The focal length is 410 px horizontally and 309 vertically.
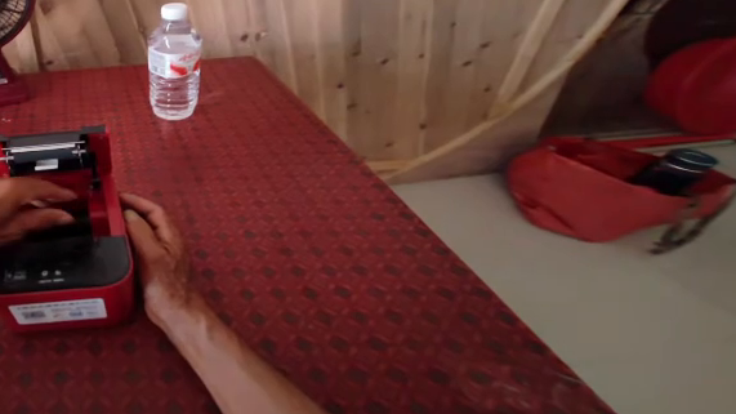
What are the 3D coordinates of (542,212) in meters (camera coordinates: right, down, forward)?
(0.450, -0.015, 1.835)

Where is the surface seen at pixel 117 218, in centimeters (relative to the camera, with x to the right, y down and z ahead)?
(-18.2, 3.3, 34.9)

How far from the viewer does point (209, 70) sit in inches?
28.00

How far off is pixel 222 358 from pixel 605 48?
6.800 ft

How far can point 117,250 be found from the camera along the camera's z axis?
1.030 feet

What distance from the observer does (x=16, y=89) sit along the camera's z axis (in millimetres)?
534

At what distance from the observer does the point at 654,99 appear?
7.877 feet

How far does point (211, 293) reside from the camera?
426 mm

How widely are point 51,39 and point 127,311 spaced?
71.1cm

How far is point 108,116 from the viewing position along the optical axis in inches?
21.74

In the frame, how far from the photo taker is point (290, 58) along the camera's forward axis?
1036 millimetres

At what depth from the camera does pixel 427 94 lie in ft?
4.560

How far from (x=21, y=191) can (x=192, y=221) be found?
0.750 feet

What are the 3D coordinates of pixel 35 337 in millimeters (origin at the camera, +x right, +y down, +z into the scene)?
(-243, 166, 332)

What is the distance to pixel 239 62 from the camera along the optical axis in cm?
74.6

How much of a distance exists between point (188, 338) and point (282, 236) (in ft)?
0.595
